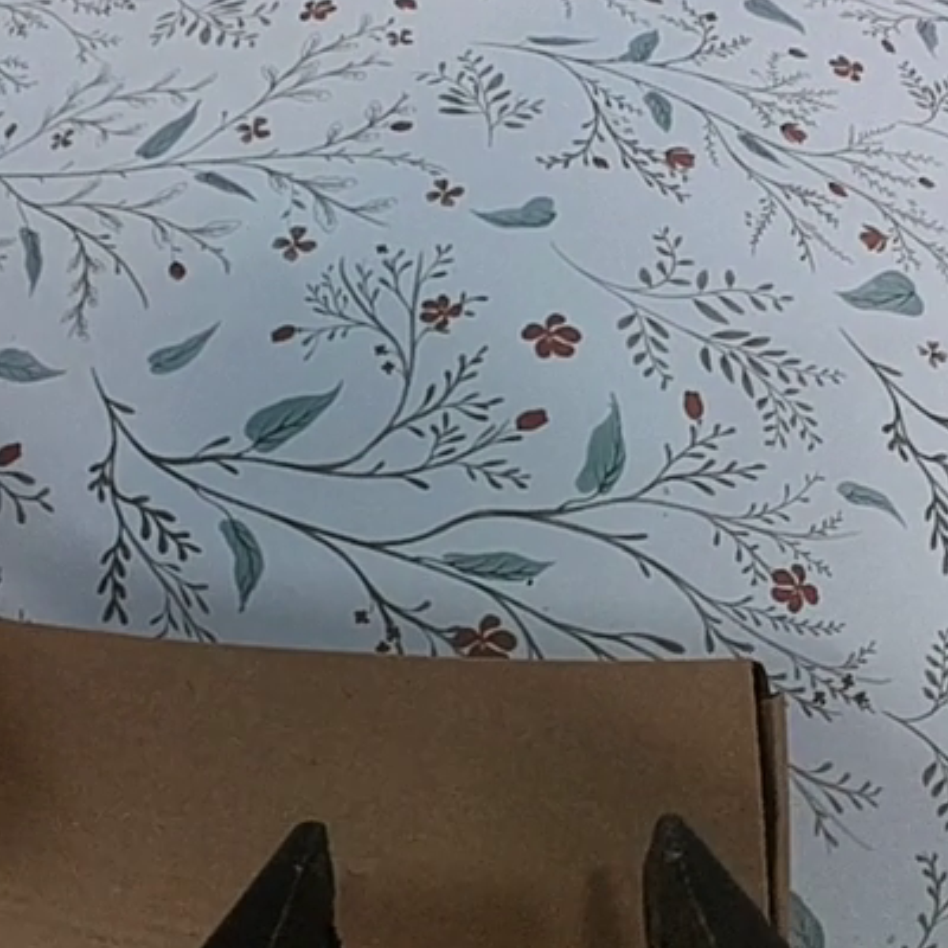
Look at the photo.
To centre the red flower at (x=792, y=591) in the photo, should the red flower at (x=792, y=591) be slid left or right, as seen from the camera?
left

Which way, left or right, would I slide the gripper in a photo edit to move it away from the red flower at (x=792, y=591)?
left

